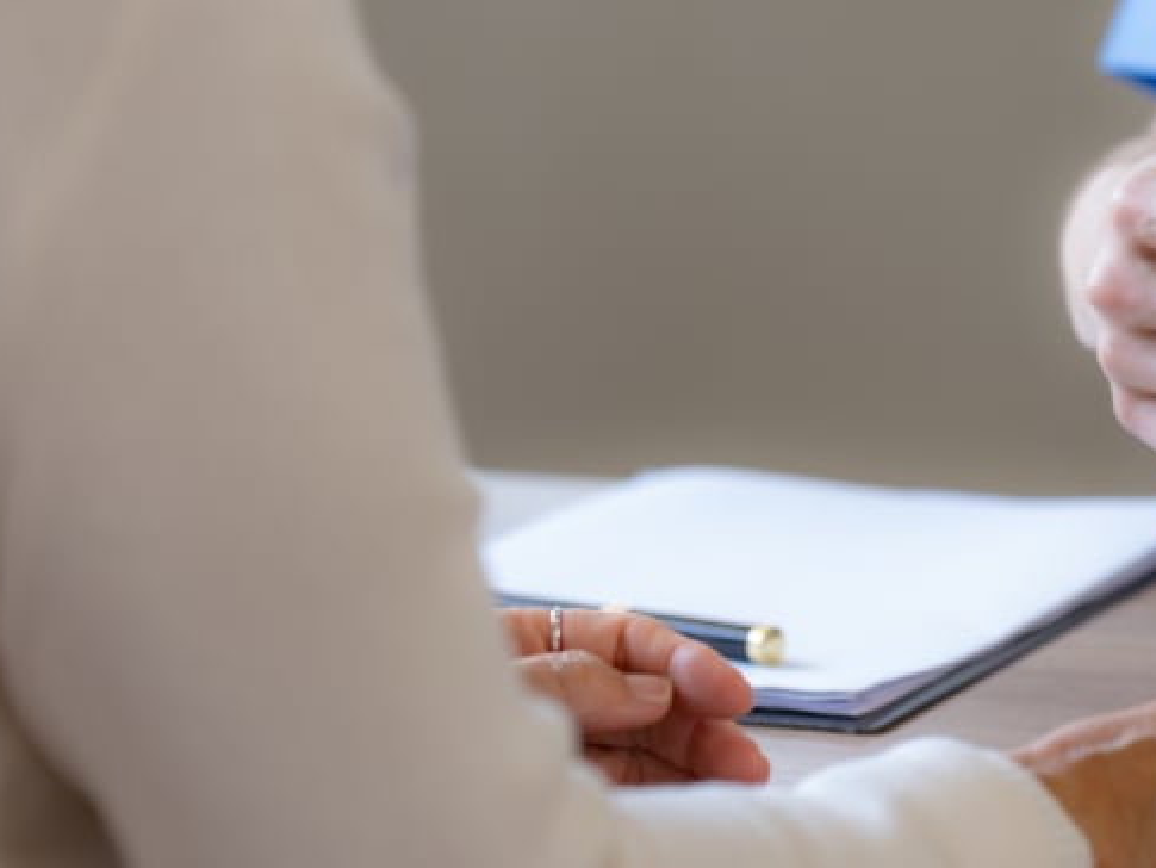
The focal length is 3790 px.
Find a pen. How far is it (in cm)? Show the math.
Position in the image: (694, 628)
Opposite edges: (499, 594), (785, 647)
Apparent span = sqrt((785 - 499)^2 + (647 - 594)^2) = 291 px
Actual span ≈ 10.0 cm
Depth = focal length * actual span / apparent span = 3790 * 10.0 / 291 = 130.2 cm
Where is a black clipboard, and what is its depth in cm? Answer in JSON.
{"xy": [985, 659], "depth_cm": 131.0}
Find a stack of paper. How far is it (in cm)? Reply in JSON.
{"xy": [852, 575], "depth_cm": 142.1}
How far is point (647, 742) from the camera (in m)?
1.159
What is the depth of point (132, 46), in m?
0.857
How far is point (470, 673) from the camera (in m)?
0.890
